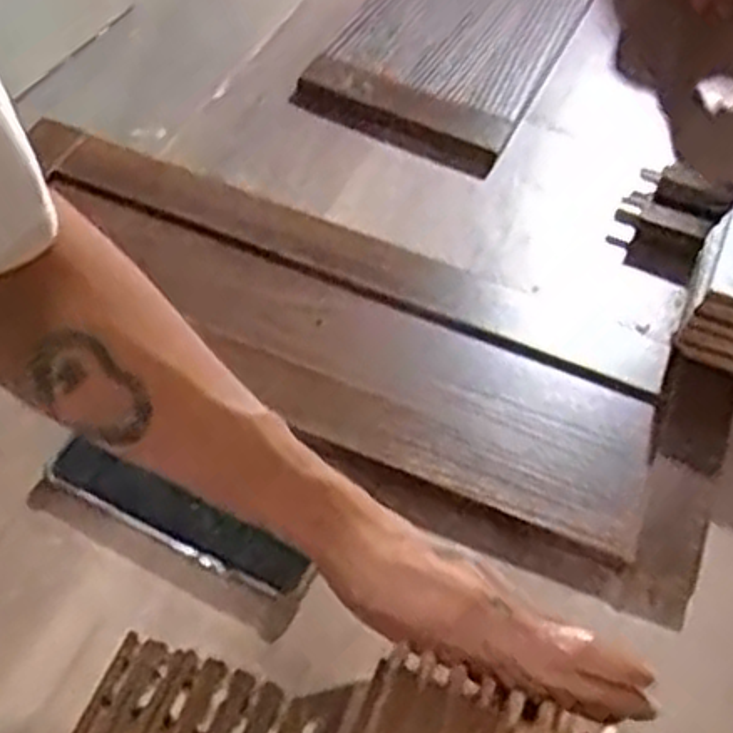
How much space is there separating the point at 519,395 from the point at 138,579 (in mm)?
256

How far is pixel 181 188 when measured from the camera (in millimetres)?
774

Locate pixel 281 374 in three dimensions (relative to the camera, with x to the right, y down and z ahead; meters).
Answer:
(-0.053, 0.005, 0.692)

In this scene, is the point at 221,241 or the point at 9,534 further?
the point at 221,241

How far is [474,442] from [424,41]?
1.330 feet

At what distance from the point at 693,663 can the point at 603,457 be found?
0.405ft

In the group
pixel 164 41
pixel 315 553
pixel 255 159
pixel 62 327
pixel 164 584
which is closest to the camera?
pixel 62 327

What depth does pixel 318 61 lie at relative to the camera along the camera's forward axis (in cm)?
87.4

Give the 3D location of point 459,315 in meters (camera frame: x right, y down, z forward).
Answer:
(0.062, -0.034, 0.737)

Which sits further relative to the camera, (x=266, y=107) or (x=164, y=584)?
(x=266, y=107)

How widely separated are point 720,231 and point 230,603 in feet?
1.295

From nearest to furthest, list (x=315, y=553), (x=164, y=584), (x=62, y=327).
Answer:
1. (x=62, y=327)
2. (x=315, y=553)
3. (x=164, y=584)

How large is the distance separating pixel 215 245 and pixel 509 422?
228 mm

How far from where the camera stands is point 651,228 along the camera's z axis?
809mm

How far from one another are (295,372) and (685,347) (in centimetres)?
25.2

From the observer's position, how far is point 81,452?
2.095ft

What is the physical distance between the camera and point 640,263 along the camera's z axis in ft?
2.651

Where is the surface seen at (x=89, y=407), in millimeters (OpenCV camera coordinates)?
(-124, 18, 495)

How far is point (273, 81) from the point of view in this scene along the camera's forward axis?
86.3cm

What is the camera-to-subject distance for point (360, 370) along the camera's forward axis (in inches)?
27.42

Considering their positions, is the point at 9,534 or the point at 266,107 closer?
the point at 9,534

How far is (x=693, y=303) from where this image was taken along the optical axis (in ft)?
2.300

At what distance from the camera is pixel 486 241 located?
0.788m
